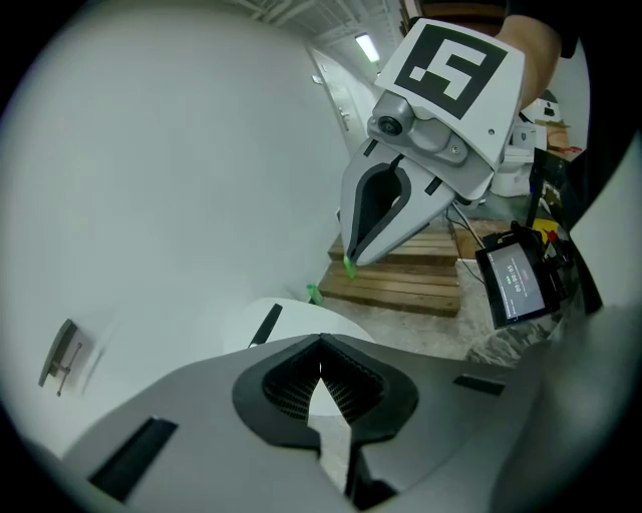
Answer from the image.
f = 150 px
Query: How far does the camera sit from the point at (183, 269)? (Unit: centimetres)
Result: 49.8
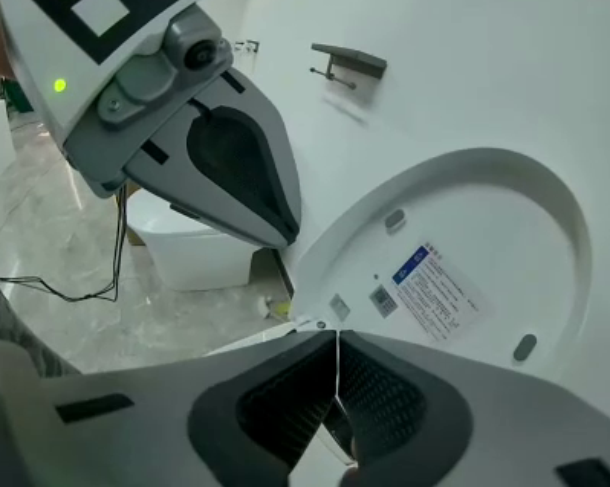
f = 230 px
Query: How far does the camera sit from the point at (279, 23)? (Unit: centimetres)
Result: 118.8
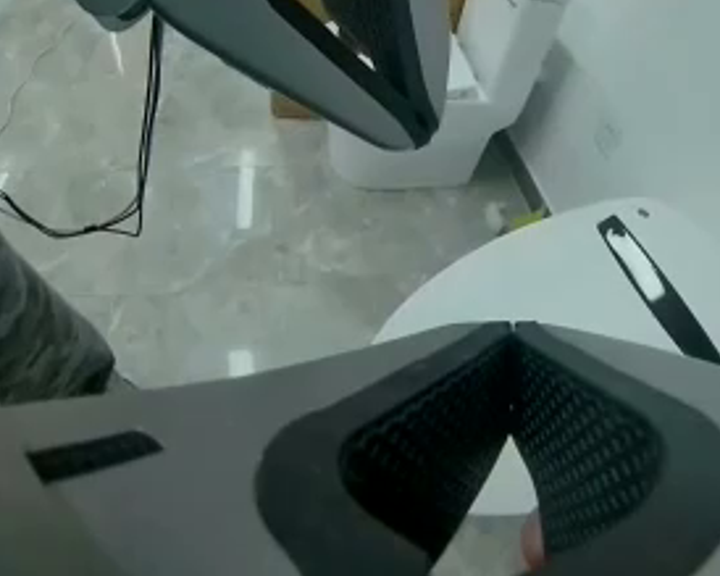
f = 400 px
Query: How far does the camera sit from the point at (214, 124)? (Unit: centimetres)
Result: 137.9
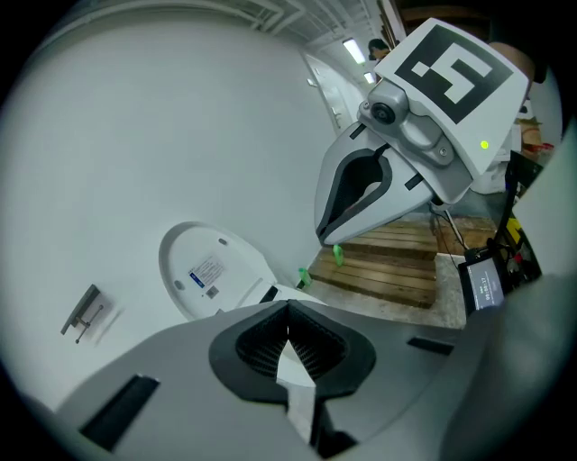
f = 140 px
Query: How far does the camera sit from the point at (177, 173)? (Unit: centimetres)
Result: 50.8
